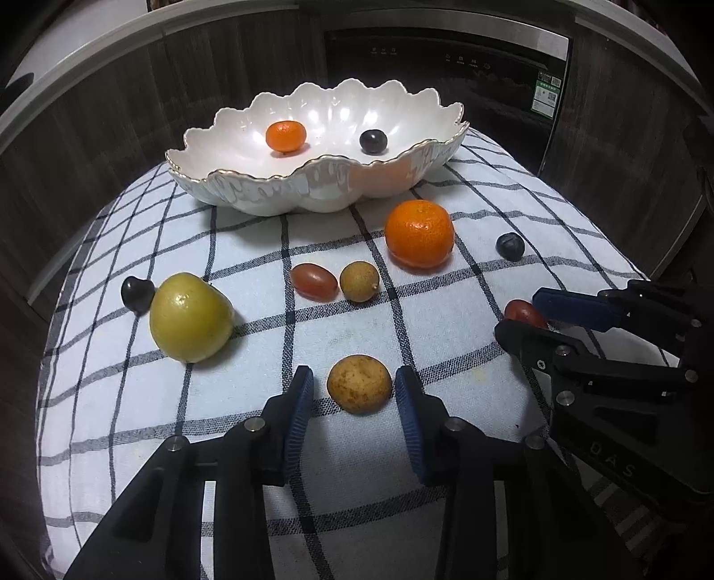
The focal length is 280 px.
From where this photo was taken, how far away is the spot at (271, 287)?
It's 16.9 cm away.
From where this photo was taken, how far away is the spot at (470, 348)?
It's 13.5 cm away.
From where this photo was taken, how far away is the spot at (435, 395)?
It's 12.3 cm away.
From where this photo was taken, how far away is the spot at (304, 357)?
It's 13.9 cm away.
From where this photo was taken, how far away is the spot at (386, 326)?
It's 14.8 cm away.
From where this photo was taken, how far away is the spot at (267, 89)?
It's 52.3 cm away.
Find the distance between the spot at (286, 403) and the camera.
It's roughly 8.8 cm from the lens.
